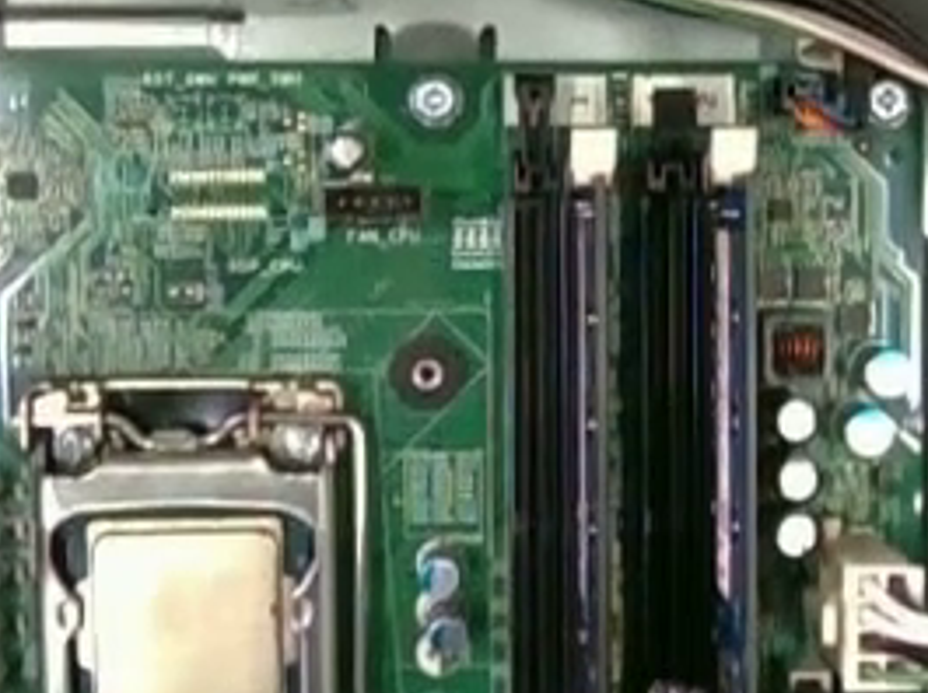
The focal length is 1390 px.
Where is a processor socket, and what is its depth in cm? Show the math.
Pixel: (190, 617)
Opposite edges: (39, 599), (347, 588)
Size in pixels = √((347 - 39)² + (599 - 588)²) = 308 px
Real size ≈ 4.7 cm
Distance = focal length · real size / size in pixels = 1390 · 4.7 / 308 = 21.2 cm
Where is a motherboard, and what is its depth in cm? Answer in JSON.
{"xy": [232, 253], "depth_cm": 22.1}
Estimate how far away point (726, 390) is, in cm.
20.2
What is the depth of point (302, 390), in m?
0.22
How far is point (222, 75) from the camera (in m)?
0.22
